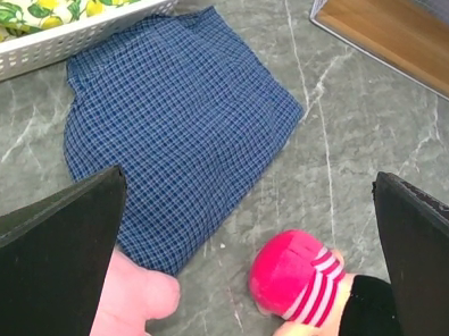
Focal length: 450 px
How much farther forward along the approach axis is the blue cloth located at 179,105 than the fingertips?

23.1 cm

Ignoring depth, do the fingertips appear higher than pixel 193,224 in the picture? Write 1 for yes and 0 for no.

1

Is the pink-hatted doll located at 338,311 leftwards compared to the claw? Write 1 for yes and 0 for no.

0

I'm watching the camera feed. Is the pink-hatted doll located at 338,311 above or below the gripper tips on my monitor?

below

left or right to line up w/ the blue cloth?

left

